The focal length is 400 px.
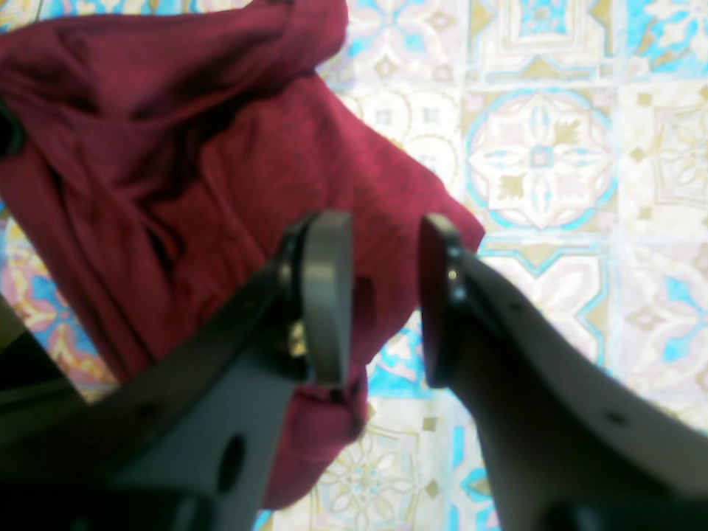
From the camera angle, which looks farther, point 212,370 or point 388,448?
point 388,448

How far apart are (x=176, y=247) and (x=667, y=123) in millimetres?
265

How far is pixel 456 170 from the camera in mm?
218

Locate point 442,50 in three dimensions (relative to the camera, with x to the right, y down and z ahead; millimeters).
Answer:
(50, -120, 223)

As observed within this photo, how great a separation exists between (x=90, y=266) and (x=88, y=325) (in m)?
0.032

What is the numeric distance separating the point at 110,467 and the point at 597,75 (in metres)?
0.264

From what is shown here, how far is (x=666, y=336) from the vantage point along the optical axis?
0.199m

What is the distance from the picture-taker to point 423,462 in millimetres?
208

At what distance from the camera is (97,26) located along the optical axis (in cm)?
21.8

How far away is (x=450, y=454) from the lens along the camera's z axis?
8.13 inches

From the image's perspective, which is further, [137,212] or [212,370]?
[137,212]

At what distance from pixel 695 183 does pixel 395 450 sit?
21.2 centimetres

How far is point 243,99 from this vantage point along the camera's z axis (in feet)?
0.706

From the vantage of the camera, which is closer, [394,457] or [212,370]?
[212,370]

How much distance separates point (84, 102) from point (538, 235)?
0.250 meters

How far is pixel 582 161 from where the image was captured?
21.0 cm

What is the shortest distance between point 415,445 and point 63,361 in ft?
0.666

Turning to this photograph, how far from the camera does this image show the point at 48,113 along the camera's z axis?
8.80 inches

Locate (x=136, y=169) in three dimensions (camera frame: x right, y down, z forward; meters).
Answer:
(-0.114, -0.051, 0.221)

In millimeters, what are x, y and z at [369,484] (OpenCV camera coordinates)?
(9, 114, 210)

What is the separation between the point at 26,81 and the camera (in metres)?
0.222
